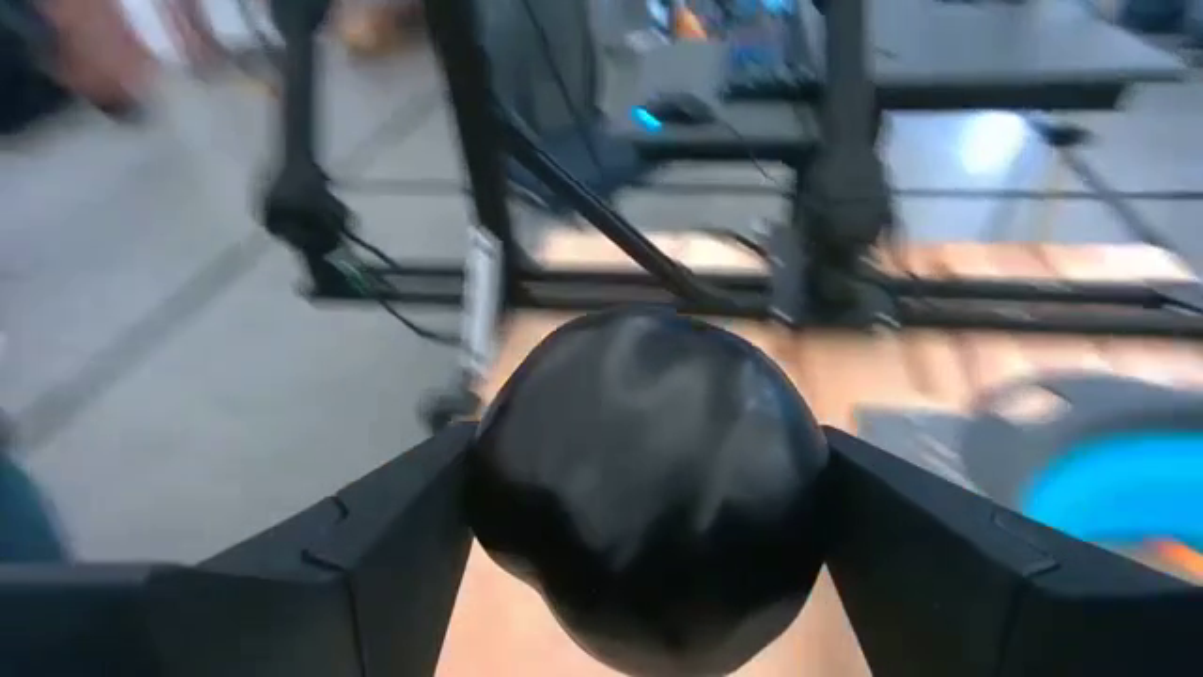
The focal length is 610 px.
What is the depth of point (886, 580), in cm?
8.0
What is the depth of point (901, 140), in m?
3.04
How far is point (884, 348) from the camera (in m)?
0.62
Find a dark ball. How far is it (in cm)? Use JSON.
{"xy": [645, 478], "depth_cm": 7.8}
